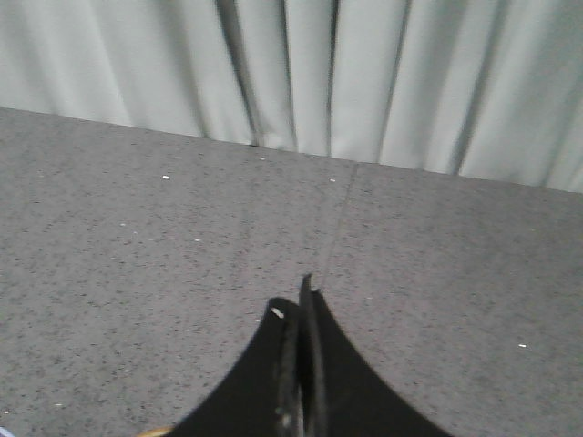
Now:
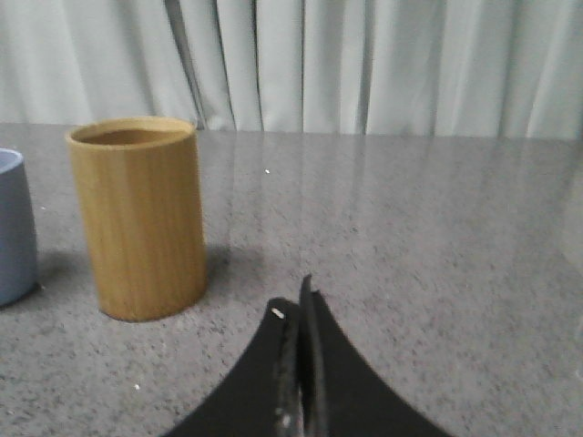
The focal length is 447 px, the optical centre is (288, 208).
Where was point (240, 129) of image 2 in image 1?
[301, 151]
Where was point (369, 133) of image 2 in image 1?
[463, 175]
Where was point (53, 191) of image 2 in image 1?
[86, 293]
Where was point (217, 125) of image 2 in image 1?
[274, 143]
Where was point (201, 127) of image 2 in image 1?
[255, 144]
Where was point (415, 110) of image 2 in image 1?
[531, 156]
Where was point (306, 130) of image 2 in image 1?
[383, 162]
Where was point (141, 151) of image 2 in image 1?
out of view
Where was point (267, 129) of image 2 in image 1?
[334, 155]
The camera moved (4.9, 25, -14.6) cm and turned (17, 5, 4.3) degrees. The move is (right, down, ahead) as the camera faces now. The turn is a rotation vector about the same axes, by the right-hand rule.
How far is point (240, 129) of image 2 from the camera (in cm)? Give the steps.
Match in image 1: (301, 151)
Lens distortion: small
Corrected for the turn = (301, 151) rotated by (-17, -5, -4.3) degrees = (262, 285)
Shift in y = 285 - 129 = 156 px
Pixels from centre = 285 - 208 = 77 px
Depth = (focal length * move down - pixels from centre * move ahead) / shift = (447 * 25 - 77 * (-14.6)) / 156 = (11175 - (-1124.2)) / 156 = 12299.2 / 156 = 78.8 cm
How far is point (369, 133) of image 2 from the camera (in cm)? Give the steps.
Match in image 1: (463, 175)
Lens distortion: small
Corrected for the turn = (463, 175) rotated by (-17, -5, -4.3) degrees = (424, 297)
Shift in y = 297 - 133 = 164 px
Pixels from centre = 297 - 208 = 89 px
Depth = (focal length * move down - pixels from centre * move ahead) / shift = (447 * 25 - 89 * (-14.6)) / 164 = (11175 - (-1299.4)) / 164 = 12474.4 / 164 = 76.1 cm
